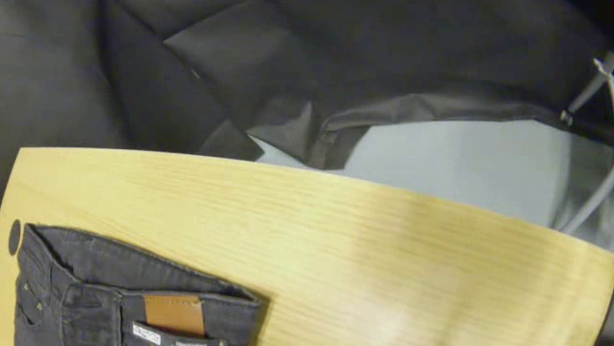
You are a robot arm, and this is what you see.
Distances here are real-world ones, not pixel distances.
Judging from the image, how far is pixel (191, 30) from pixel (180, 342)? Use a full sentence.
The direct distance between pixel (191, 30) and pixel (180, 342) works out to 70.8cm.
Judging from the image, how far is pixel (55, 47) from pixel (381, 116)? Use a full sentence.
The direct distance between pixel (55, 47) and pixel (381, 116) works out to 84.4cm.
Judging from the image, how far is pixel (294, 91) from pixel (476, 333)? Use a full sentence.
The direct distance between pixel (294, 91) and pixel (476, 333) works out to 82.6cm.
